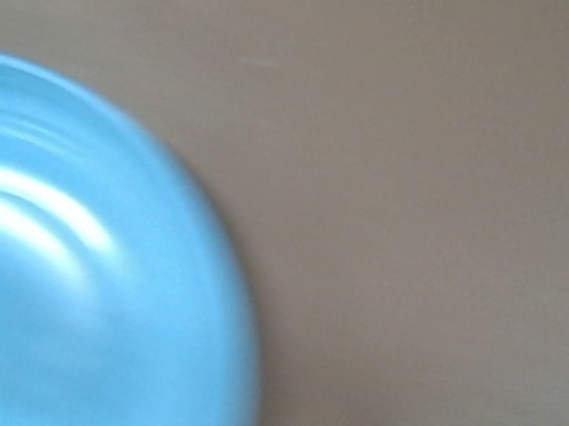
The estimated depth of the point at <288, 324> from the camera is 0.234 m.
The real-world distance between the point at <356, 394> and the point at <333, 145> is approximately 0.083 m.
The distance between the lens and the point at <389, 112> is 0.240 m.
